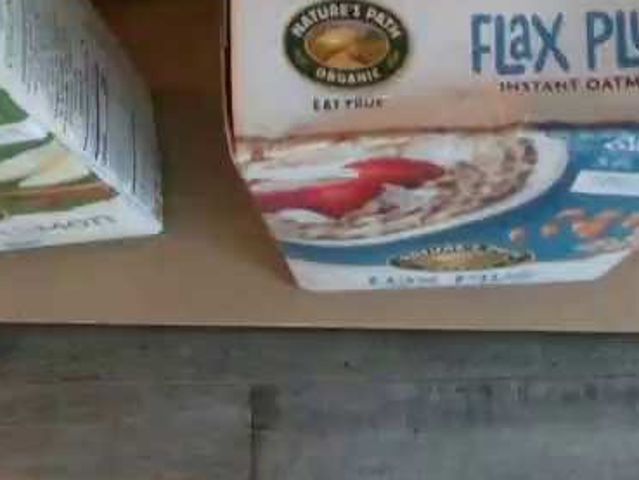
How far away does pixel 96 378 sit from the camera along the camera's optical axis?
20.32 inches

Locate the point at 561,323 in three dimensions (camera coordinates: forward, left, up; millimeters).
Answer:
(432, -101, -35)

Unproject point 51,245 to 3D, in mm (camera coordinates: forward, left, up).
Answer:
(433, 109, -2)

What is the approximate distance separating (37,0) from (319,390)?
269mm

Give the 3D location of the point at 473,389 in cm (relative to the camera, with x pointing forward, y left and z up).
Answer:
(50.2, -7.5, -7.2)

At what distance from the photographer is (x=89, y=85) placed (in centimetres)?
33.2

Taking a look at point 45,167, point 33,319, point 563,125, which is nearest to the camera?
point 563,125

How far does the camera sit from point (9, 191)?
1.107 ft

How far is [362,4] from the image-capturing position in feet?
0.81

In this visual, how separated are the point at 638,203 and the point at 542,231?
0.120ft

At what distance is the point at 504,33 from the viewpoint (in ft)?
0.80

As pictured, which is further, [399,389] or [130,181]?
[399,389]

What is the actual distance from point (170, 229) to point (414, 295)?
10.7 cm

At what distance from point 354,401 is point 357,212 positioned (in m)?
0.23

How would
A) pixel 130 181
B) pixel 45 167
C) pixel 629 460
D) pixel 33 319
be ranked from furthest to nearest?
pixel 629 460 > pixel 33 319 > pixel 130 181 > pixel 45 167

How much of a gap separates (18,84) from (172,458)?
28.2 cm

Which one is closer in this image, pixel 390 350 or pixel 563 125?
pixel 563 125

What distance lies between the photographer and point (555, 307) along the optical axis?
43.1 centimetres

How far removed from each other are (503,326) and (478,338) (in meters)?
0.07

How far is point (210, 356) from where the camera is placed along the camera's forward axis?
20.21 inches

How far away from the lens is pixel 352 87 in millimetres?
243

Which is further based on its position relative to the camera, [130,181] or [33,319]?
[33,319]

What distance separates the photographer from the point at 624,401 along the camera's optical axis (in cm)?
49.6
